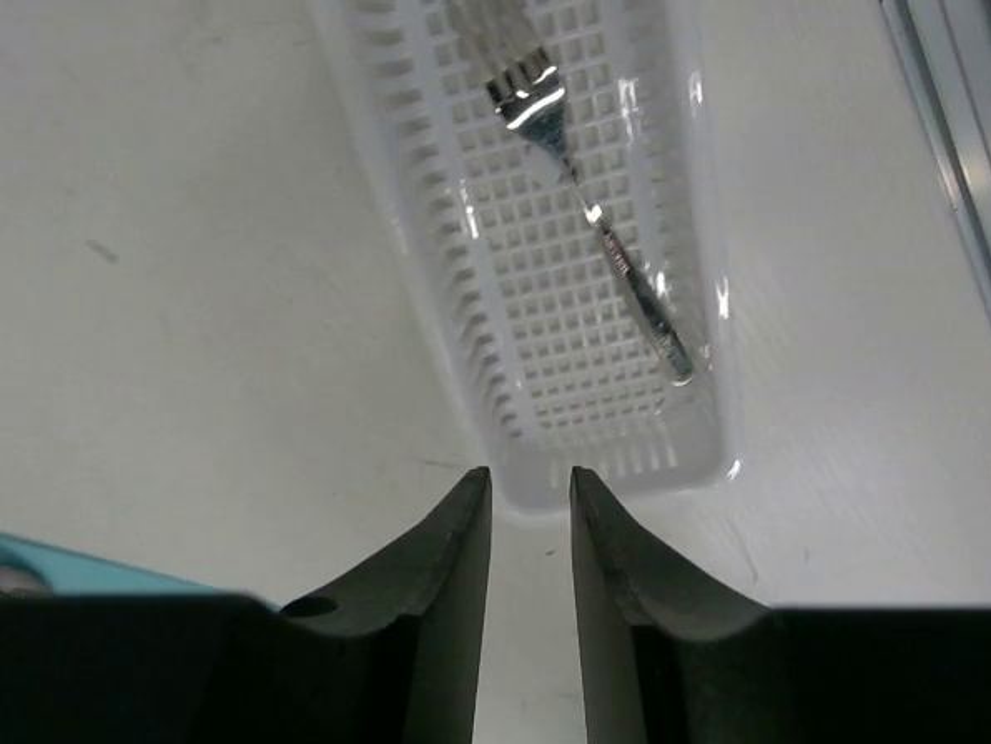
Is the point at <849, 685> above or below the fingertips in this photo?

below

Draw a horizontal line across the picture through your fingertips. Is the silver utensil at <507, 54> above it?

yes

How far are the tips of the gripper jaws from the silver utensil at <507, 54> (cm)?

15.9 centimeters

